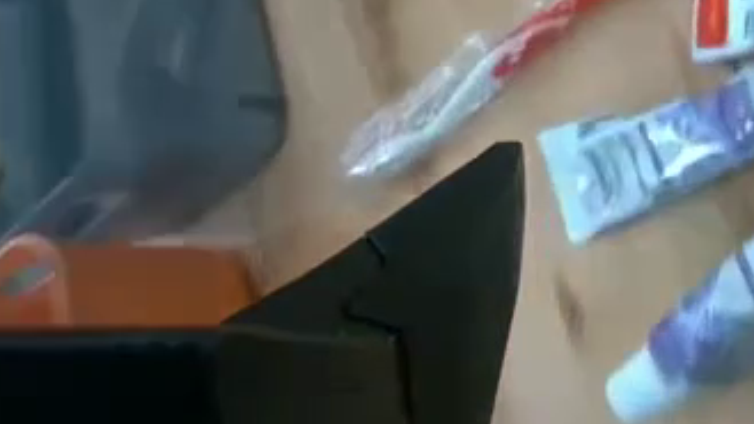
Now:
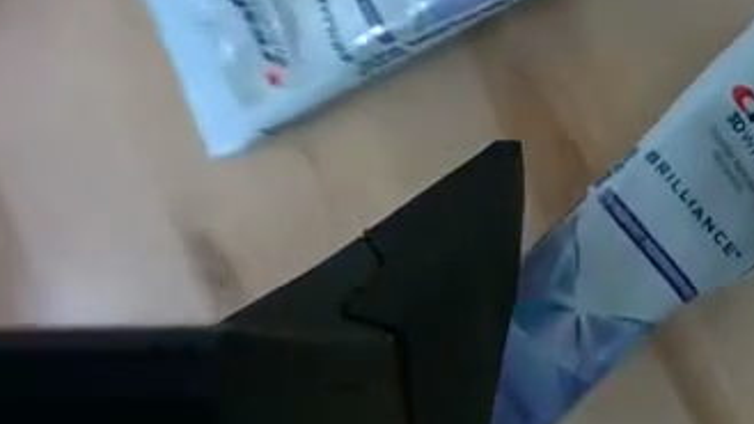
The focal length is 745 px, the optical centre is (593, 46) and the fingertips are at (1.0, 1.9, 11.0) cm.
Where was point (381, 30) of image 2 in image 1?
[665, 178]
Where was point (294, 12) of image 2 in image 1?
[620, 165]
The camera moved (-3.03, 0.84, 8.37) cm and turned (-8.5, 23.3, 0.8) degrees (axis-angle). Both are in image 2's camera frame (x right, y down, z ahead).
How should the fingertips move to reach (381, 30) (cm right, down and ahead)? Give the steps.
Same point in image 1: (665, 178)
Lens distortion: small
Corrected for the turn = (665, 178) rotated by (8.5, -23.3, -0.8) degrees = (356, 69)
Disparity in y = 69 - 30 = 39 px
Pixels from centre = 69 - 46 = 23 px
Depth = (focal length × move down - pixels from centre × move ahead) / disparity = (745 × 0.84 - 23 × 8.37) / 39 = (625.8 - 192.51) / 39 = 433.29 / 39 = 11.1 cm
Right of the camera = (x - centre x) × depth / focal length = (381 - 593) × 11.1 / 745 = -3.2 cm
Down from the camera = (y - centre y) × depth / focal length = (30 - 46) × 11.1 / 745 = -0.2 cm
From the fingertips = (right, down, depth) - fingertips = (-3.2, -0.2, 11.1) - (1.0, 1.9, 11.0) = (-4.2, -2.1, 0.1) cm
Between the fingers? no
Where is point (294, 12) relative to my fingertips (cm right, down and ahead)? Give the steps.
Same point in image 1: (620, 165)
Lens distortion: small
Corrected for the turn = (620, 165) rotated by (8.5, -23.3, -0.8) degrees = (306, 58)
Disparity in y = 58 - 12 = 46 px
Pixels from centre = 58 - 46 = 12 px
Depth = (focal length × move down - pixels from centre × move ahead) / disparity = (745 × 0.84 - 12 × 8.37) / 46 = (625.8 - 100.44) / 46 = 525.36 / 46 = 11.4 cm
Right of the camera = (x - centre x) × depth / focal length = (294 - 593) × 11.4 / 745 = -4.6 cm
Down from the camera = (y - centre y) × depth / focal length = (12 - 46) × 11.4 / 745 = -0.5 cm
From the fingertips = (right, down, depth) - fingertips = (-4.6, -0.5, 11.4) - (1.0, 1.9, 11.0) = (-5.6, -2.4, 0.4) cm
Between the fingers? no
